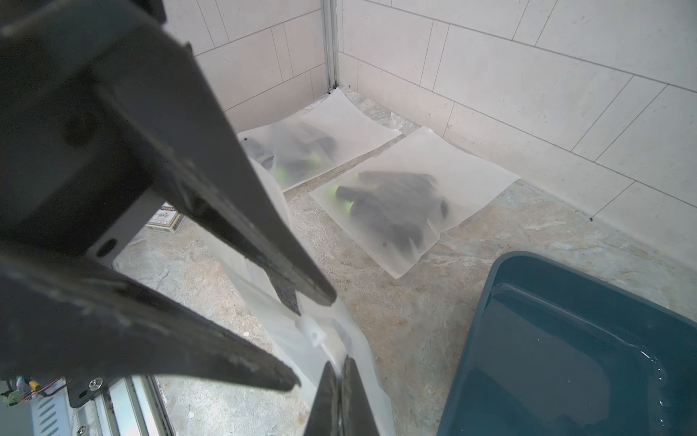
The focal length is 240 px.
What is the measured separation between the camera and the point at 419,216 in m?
0.474

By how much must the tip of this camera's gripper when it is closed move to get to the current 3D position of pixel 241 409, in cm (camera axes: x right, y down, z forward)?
(-12.9, 17.2, 23.3)

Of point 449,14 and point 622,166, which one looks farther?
point 449,14

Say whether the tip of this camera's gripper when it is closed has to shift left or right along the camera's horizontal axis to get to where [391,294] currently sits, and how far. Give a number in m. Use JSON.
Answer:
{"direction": "right", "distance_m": 0.087}

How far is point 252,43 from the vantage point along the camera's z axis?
0.609m

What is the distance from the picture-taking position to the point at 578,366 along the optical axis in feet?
1.064

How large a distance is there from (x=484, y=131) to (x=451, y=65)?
0.148m

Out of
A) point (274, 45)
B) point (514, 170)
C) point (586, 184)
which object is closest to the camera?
point (586, 184)

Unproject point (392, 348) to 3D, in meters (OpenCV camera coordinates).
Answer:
(0.080, 0.159, 0.354)

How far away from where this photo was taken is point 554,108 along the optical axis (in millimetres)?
422

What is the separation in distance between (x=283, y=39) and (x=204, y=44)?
0.200 metres

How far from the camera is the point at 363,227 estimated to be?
46.9 cm

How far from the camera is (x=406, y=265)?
0.423 m

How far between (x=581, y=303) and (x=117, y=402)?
2.173 feet

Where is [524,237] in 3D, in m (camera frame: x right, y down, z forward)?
(0.333, 0.011, 0.434)

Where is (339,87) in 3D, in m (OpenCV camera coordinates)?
(0.004, -0.427, 0.783)

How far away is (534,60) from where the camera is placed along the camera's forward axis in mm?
409

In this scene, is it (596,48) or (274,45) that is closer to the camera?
(596,48)

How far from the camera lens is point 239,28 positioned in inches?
22.72

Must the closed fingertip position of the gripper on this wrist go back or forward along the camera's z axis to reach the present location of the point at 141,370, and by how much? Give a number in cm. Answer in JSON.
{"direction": "back", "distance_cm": 3.3}

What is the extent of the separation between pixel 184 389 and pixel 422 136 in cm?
65.3

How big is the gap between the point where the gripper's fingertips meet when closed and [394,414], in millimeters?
283

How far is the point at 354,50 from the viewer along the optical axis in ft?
2.241

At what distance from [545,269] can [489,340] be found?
121 millimetres

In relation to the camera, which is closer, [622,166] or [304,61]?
[622,166]

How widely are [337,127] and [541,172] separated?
1.501 ft

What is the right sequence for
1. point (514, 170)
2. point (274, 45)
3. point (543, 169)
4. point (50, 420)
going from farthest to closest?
point (274, 45) → point (514, 170) → point (543, 169) → point (50, 420)
